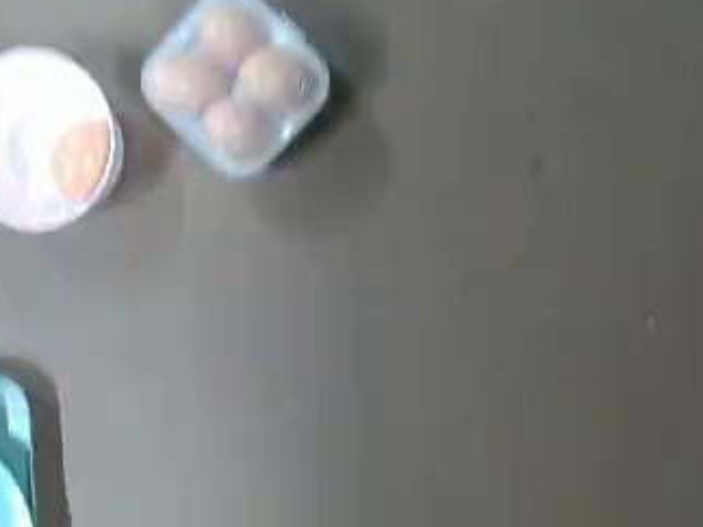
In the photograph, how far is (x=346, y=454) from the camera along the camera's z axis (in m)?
0.608

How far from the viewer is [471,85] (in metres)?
0.595

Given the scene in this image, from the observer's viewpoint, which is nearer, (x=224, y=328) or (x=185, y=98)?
(x=185, y=98)

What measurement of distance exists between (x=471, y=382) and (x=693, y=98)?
246 millimetres

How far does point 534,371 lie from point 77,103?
37.5 cm

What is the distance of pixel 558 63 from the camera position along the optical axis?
0.586m

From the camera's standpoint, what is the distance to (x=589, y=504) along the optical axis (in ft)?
1.916

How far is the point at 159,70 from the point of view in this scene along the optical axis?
56.5 centimetres

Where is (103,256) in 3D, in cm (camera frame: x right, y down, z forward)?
(-18.3, -0.4, 63.2)

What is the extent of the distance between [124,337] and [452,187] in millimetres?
265

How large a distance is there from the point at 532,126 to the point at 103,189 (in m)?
0.299

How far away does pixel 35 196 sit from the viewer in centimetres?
62.5

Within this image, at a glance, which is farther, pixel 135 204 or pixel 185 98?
pixel 135 204

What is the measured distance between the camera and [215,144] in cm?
56.3

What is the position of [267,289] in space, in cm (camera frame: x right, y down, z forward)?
(-6.0, 2.0, 61.6)

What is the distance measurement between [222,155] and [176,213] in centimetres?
7.9

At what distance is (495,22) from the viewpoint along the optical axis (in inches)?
23.32

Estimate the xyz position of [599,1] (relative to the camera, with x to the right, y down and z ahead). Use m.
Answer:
(0.168, -0.176, 0.583)

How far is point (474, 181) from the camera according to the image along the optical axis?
595 millimetres

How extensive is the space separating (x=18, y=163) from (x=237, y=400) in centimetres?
23.5

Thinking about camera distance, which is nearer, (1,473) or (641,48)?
(641,48)
